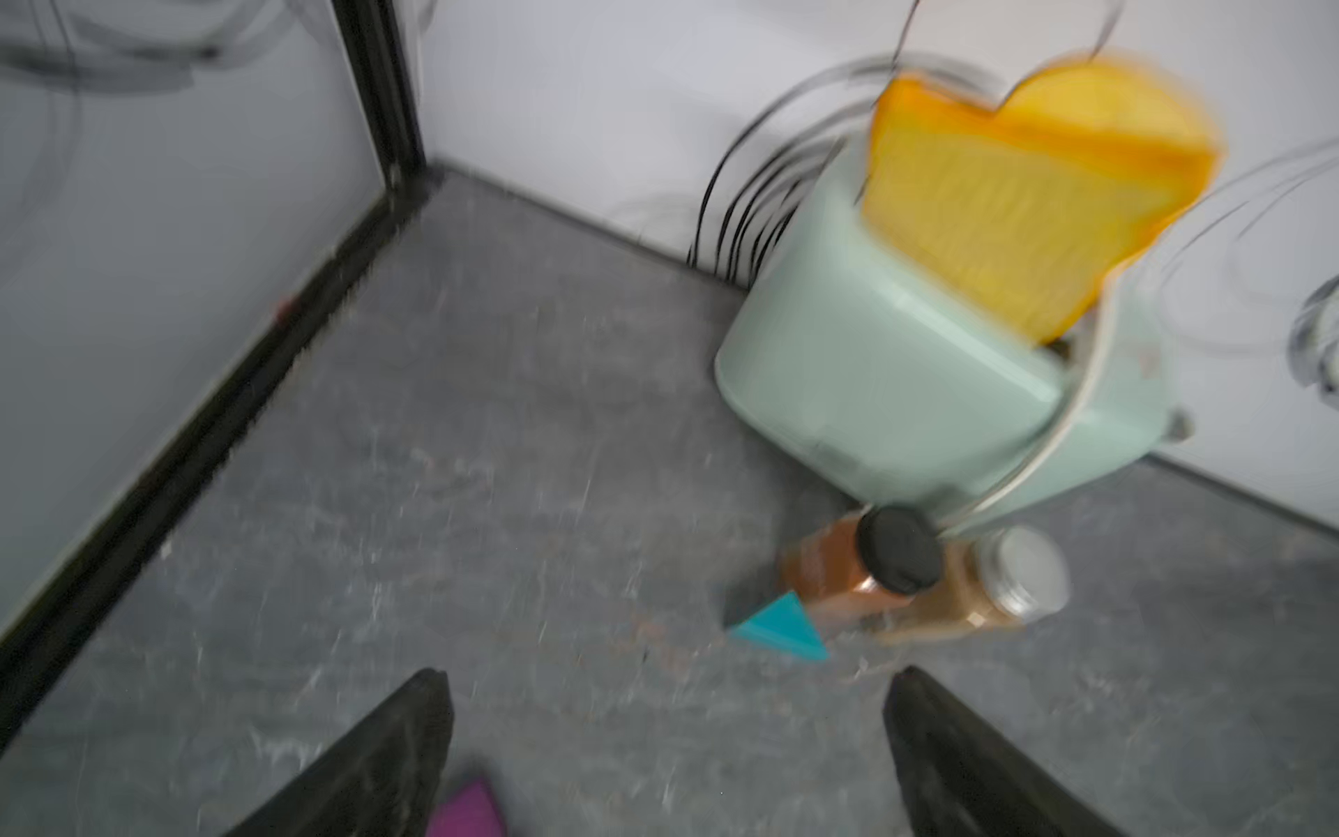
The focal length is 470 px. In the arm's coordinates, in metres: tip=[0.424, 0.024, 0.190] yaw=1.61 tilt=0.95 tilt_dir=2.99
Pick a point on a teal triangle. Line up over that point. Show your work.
Teal triangle: pixel (778, 626)
Spot straight below the gripper: (573, 675)
Gap right in the image ≈ 0.116 m
Gap up in the image ≈ 0.024 m
Image right, in the arm's axes = (cos(yaw), sin(yaw)) = (cos(1.61), sin(1.61)) = (-0.039, 0.999)
Image up, in the arm's axes = (-sin(yaw), cos(yaw)) = (-0.999, -0.039)
Move = gap right * image right + gap up * image up = 0.116 * (-0.039, 0.999) + 0.024 * (-0.999, -0.039) = (-0.029, 0.115) m
Target = tip + move = (0.424, 0.024) + (-0.029, 0.115) = (0.395, 0.139) m
Distance to move = sqrt((-0.029)^2 + 0.115^2) = 0.119 m
Lined up before the move (within 0.02 m)? 0.119 >= 0.02, so no
